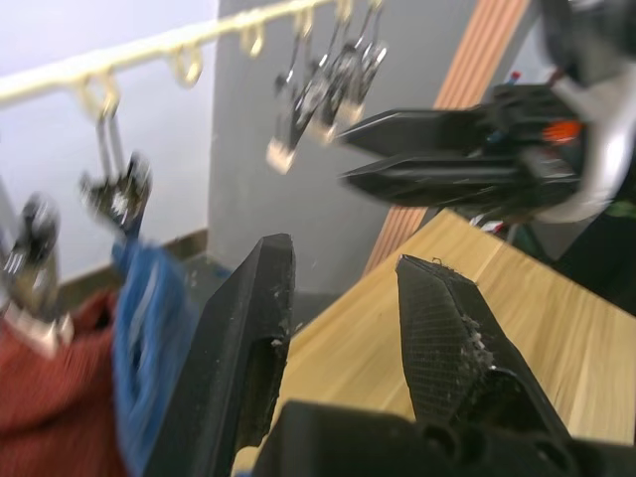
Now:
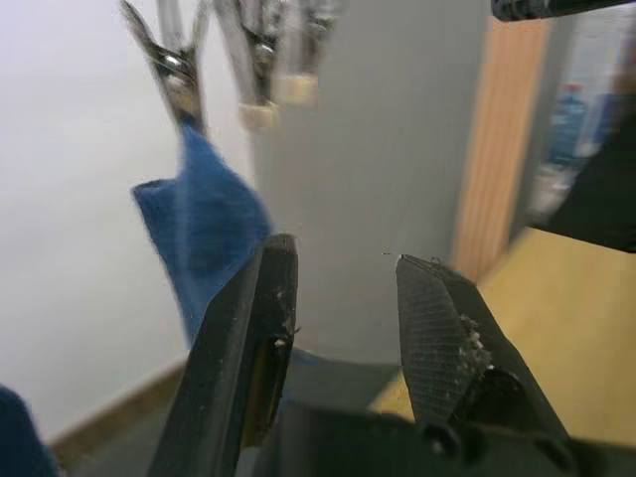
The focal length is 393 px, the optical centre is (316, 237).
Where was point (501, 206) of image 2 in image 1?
hidden
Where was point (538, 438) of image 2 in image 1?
on the gripper
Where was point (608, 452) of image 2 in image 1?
on the gripper
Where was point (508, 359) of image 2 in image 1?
on the gripper
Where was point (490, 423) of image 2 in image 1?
on the gripper
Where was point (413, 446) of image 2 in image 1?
on the gripper
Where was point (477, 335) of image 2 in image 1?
on the gripper
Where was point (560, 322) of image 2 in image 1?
hidden
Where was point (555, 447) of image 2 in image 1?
on the gripper
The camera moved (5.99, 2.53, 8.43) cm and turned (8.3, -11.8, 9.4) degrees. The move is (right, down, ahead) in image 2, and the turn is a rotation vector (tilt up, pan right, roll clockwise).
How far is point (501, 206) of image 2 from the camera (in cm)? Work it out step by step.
In image 1: hidden, so can't triangulate
Depth by eye ~ 40.4 cm
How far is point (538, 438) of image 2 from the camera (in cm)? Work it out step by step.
In image 1: it moves with the camera, so can't triangulate
Depth by eye ~ 4.6 cm
